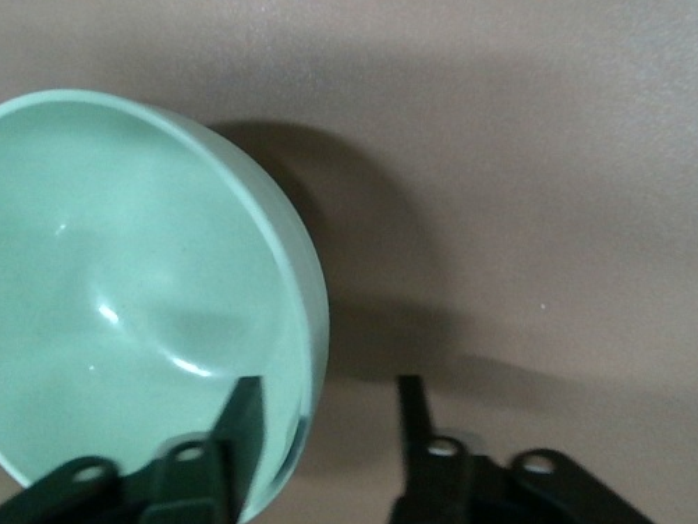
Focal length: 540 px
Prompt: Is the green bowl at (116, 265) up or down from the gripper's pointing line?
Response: Up.

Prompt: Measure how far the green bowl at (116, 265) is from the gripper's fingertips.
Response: 93 millimeters.

